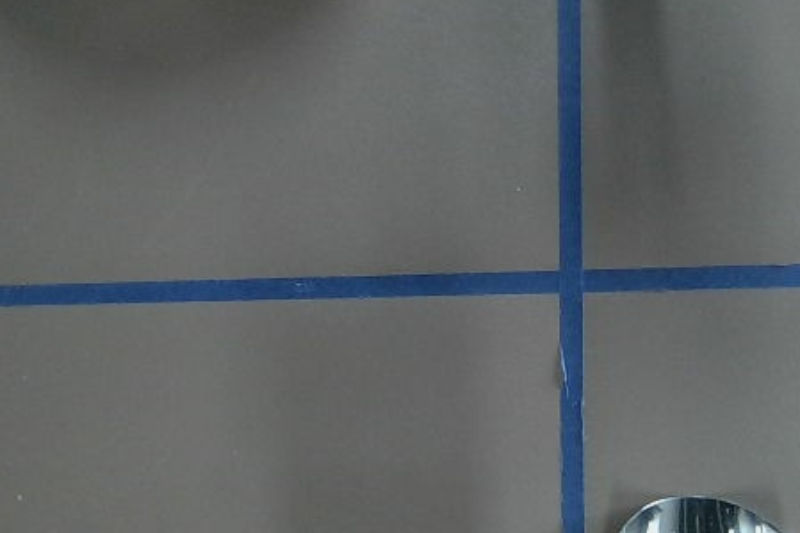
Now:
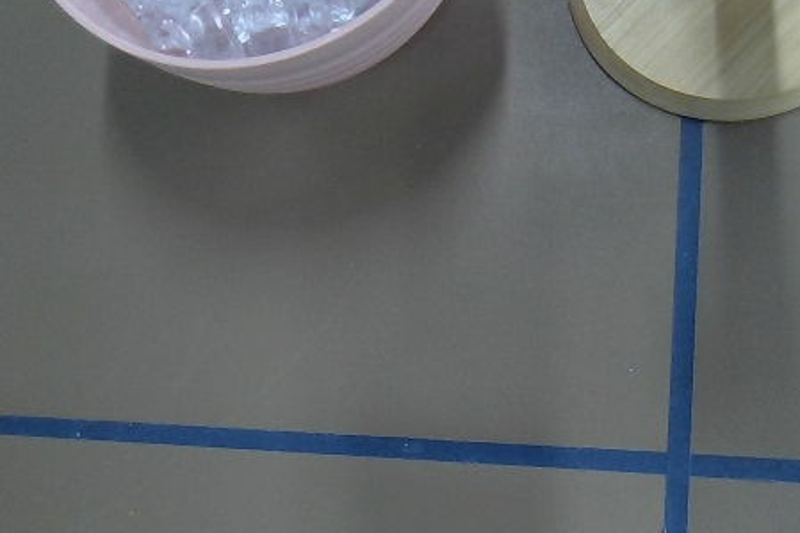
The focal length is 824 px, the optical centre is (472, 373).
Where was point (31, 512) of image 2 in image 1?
out of view
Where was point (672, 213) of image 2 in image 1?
[552, 25]
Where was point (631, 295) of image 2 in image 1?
[515, 113]
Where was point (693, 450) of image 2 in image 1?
[585, 266]
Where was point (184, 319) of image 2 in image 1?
[62, 175]
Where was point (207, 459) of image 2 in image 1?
[97, 315]
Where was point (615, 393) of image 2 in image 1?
[504, 214]
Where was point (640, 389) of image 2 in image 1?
[529, 209]
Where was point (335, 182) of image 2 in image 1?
[206, 19]
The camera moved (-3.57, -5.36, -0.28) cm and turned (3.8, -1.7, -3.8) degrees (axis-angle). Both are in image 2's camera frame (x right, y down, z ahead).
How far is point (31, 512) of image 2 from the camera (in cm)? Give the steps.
Same point in image 1: out of view, so can't triangulate
Estimated depth: about 40.4 cm
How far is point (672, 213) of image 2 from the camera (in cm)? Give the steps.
Same point in image 1: (552, 25)
Lens distortion: small
With the camera's turn undone = (552, 25) rotated by (-3.8, 1.7, 3.8) degrees = (595, 93)
Shift in y = 93 - 213 = -120 px
Pixels from centre = 93 - 373 = -280 px
Depth = (focal length * move down - pixels from centre * move ahead) / shift = (824 * (-5.36) - (-280) * (-0.28)) / (-120) = (-4416.64 - 78.4) / (-120) = -4495.04 / (-120) = 37.5 cm
